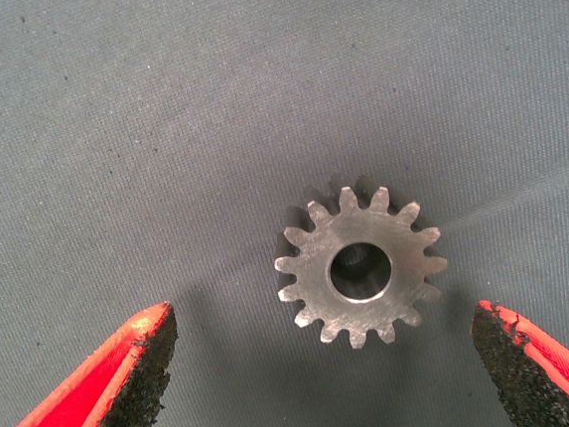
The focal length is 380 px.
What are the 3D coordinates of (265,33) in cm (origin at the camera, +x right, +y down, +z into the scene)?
(-0.5, -4.9, 10.5)

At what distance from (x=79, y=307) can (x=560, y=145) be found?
0.154 meters

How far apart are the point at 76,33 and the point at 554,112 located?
13.5cm

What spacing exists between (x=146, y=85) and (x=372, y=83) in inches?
2.48

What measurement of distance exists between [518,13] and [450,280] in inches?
3.06

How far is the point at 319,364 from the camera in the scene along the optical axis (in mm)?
124

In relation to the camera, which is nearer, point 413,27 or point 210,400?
point 413,27

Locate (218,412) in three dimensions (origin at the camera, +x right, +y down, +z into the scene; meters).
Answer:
(-0.022, 0.068, 0.128)

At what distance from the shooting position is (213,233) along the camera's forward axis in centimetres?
11.6

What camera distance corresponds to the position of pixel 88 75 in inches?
4.24

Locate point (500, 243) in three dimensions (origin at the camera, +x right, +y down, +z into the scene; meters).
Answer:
(0.067, 0.009, 0.116)

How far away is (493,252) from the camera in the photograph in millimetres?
116

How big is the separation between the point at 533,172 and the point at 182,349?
0.399ft

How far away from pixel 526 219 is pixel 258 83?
0.090 metres

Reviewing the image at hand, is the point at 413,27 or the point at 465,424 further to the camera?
the point at 465,424

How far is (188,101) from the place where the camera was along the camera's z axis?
10.9cm

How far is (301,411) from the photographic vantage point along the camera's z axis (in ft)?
0.419

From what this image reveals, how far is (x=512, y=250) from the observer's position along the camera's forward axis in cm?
11.6

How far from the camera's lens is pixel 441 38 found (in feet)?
0.343

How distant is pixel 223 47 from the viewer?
106 millimetres

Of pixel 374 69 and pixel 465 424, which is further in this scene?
pixel 465 424
